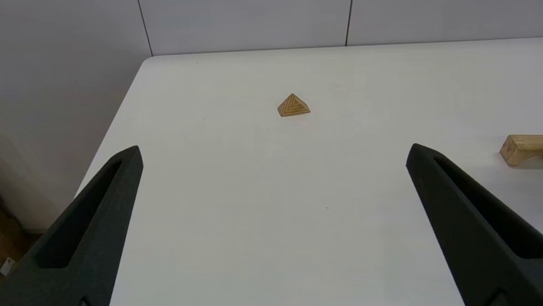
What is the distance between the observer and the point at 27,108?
818 millimetres

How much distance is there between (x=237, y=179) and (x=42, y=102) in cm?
63.0

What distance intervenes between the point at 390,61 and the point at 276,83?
22.7 cm

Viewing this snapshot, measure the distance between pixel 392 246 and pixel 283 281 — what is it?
12.3 cm

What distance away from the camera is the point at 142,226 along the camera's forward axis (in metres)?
0.394

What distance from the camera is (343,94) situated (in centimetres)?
59.8

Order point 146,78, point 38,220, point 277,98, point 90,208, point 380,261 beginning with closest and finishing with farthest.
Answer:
1. point 90,208
2. point 380,261
3. point 277,98
4. point 146,78
5. point 38,220

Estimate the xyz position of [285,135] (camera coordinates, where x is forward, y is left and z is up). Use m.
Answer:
(0.517, -0.019, 0.025)

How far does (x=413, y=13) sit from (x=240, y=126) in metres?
0.424

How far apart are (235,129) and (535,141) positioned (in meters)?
0.387

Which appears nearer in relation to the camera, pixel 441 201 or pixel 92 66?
pixel 441 201

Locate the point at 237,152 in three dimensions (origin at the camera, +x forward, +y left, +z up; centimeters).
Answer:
(49.0, 4.8, 0.0)

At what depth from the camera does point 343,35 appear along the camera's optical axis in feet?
2.385

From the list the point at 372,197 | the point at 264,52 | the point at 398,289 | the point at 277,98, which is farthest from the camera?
the point at 264,52

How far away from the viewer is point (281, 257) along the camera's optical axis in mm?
362

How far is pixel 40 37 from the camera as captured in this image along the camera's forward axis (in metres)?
0.705

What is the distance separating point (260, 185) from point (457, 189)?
350 mm

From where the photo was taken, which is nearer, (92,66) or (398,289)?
(398,289)

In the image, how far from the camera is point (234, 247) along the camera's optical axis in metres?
0.372

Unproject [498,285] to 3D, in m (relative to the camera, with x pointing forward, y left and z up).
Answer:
(0.080, -0.051, -0.030)

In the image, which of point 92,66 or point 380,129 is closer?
point 380,129

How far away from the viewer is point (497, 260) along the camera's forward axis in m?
0.080

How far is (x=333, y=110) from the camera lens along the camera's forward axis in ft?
1.852
